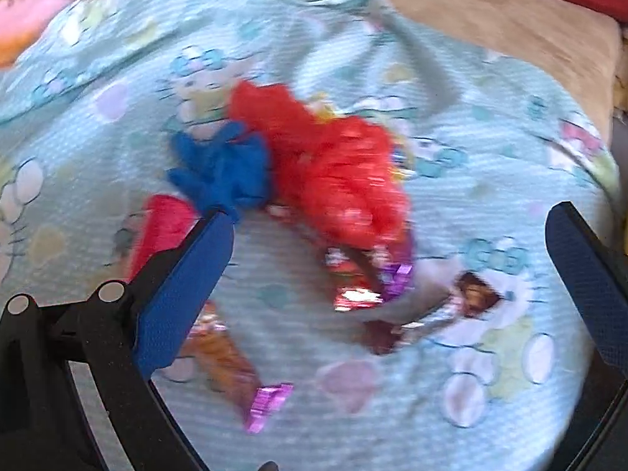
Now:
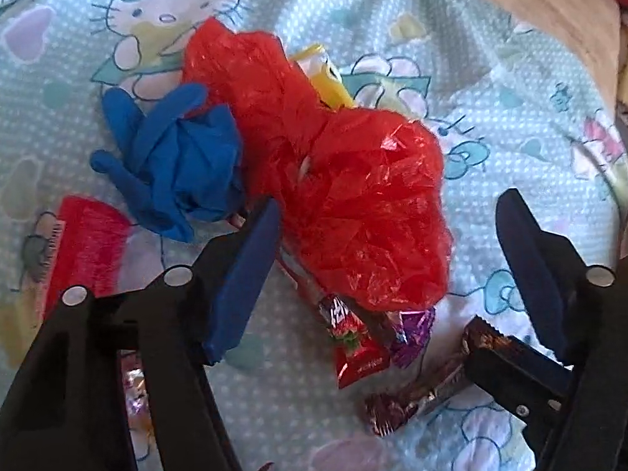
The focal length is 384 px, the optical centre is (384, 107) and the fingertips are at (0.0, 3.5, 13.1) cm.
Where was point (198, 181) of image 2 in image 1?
[242, 179]
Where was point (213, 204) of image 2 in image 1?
[255, 193]
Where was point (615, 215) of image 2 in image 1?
[601, 199]
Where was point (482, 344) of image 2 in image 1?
[469, 293]
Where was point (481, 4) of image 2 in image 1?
[460, 45]
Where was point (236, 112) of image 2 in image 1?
[264, 136]
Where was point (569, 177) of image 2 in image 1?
[543, 169]
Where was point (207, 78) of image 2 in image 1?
[244, 118]
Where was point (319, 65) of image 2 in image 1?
[322, 105]
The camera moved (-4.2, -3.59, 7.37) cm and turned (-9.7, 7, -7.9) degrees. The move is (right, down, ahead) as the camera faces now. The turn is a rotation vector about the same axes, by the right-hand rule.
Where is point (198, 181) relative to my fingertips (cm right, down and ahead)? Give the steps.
Same point in image 1: (242, 179)
Lens distortion: large, but it mostly cancels out here
With the camera's turn undone = (242, 179) rotated by (9.7, -7, 7.9) degrees = (184, 91)
Shift in y = 91 − 181 = -90 px
Pixels from centre = 91 − 107 = -16 px
Depth = (focal length × move down − pixels from centre × move ahead) ÷ shift = (384 × (-3.59) − (-16) × 7.37) ÷ (-90) = (-1378.56 − (-117.92)) ÷ (-90) = -1260.64 ÷ (-90) = 14.0 cm
Right of the camera ≈ -7.5 cm
Down from the camera ≈ 3.0 cm
From the fingertips = (right, down, depth) − fingertips = (-7.5, 3.0, 14.0) − (0.0, 3.5, 13.1) = (-7.5, -0.5, 0.9) cm
If I closed now, would that point be between the fingertips? no
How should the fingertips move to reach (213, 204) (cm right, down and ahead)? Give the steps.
Same point in image 1: (255, 193)
Lens distortion: large, but it mostly cancels out here
With the camera's turn undone = (255, 193) rotated by (9.7, -7, 7.9) degrees = (197, 107)
Shift in y = 107 − 204 = -97 px
Pixels from centre = 107 − 107 = 0 px
Depth = (focal length × move down − pixels from centre × move ahead) ÷ shift = (384 × (-3.59) − 0 × 7.37) ÷ (-97) = (-1378.56 − 0) ÷ (-97) = -1378.56 ÷ (-97) = 14.2 cm
Right of the camera ≈ -7.0 cm
Down from the camera ≈ 4.0 cm
From the fingertips = (right, down, depth) − fingertips = (-7.0, 4.0, 14.2) − (0.0, 3.5, 13.1) = (-7.0, 0.5, 1.1) cm
If I closed now, would that point be between the fingertips? no
